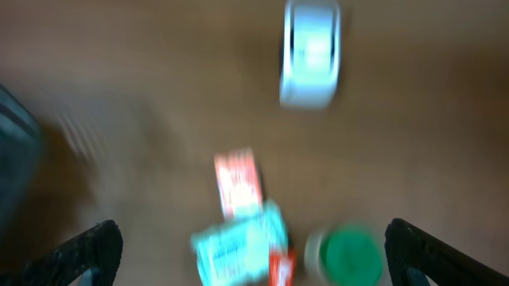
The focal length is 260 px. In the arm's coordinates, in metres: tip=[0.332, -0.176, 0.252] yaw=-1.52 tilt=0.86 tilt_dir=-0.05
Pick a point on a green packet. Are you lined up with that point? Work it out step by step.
Green packet: pixel (232, 246)
Going straight down, the gripper lands at: (232, 245)
Error right in the image ~ 0.000 m
Error up in the image ~ -0.001 m
Image right, in the arm's axes = (cos(yaw), sin(yaw)) = (cos(-1.52), sin(-1.52)) = (0.051, -0.999)
Image up, in the arm's axes = (-sin(yaw), cos(yaw)) = (0.999, 0.051)
Move = error right * image right + error up * image up = 0.000 * (0.051, -0.999) + (-0.001) * (0.999, 0.051) = (-0.001, 0.000) m
Target = tip + move = (0.332, -0.176) + (-0.001, 0.000) = (0.331, -0.176) m
Length of the move = sqrt((-0.001)**2 + 0.000**2) = 0.001 m
Lined up (within 0.02 m)? 0.001 < 0.02, so yes
